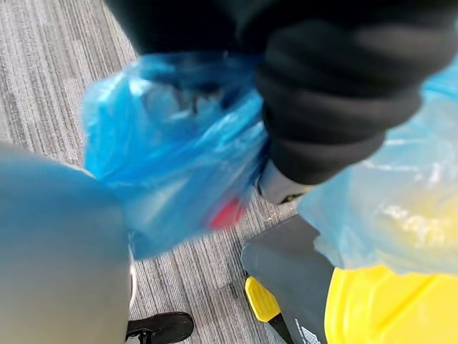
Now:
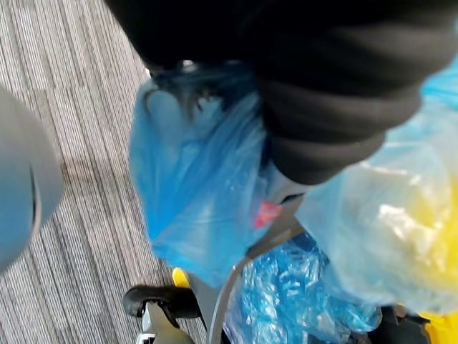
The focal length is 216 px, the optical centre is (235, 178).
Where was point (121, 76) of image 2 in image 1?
hidden
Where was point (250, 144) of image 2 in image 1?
moved
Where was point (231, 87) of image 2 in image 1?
moved
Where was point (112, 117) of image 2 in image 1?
hidden
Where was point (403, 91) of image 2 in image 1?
on the gripper
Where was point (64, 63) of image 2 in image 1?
hidden
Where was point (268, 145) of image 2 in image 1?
on the gripper
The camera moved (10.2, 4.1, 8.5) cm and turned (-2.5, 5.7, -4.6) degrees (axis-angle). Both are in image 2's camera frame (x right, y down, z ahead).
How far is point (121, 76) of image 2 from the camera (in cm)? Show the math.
Match in image 1: hidden, so can't triangulate
Depth: about 51.7 cm
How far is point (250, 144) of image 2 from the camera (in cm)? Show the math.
Match in image 1: it moved, so can't triangulate
Depth: about 7.2 cm
